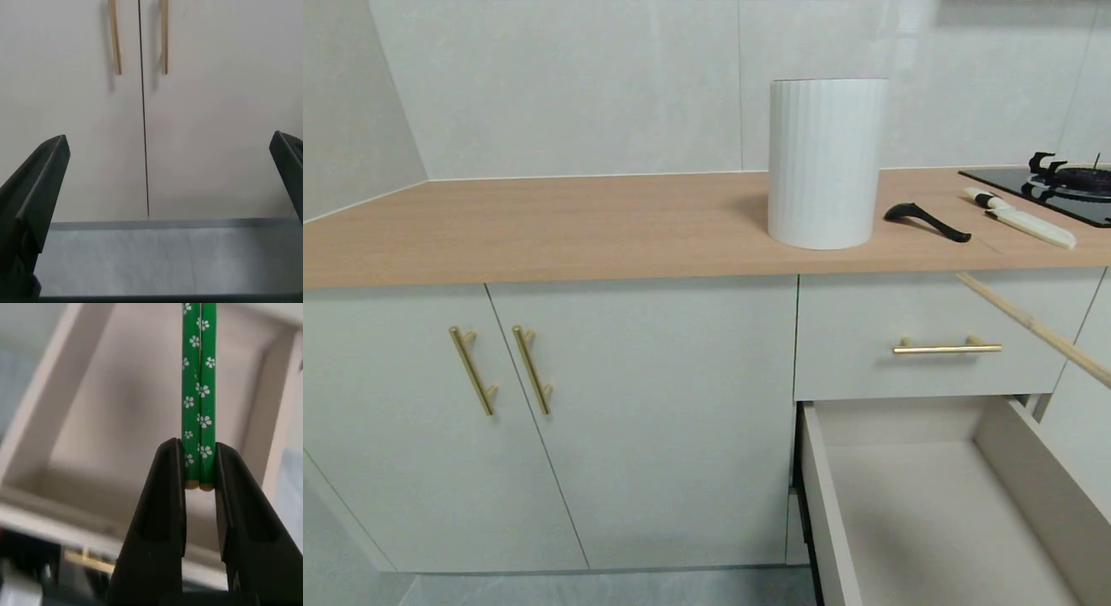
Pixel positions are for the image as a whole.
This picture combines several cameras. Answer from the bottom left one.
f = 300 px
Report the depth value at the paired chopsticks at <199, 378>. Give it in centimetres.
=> Approximately 14.5 centimetres.
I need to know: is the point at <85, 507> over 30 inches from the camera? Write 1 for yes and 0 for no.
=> 0
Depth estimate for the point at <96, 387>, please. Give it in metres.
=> Approximately 0.557 metres.
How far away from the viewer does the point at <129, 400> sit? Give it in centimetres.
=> Approximately 55.9 centimetres.
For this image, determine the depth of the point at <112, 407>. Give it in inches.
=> Approximately 21.8 inches.
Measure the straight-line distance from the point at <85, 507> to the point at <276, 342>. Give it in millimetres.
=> Approximately 441 millimetres.
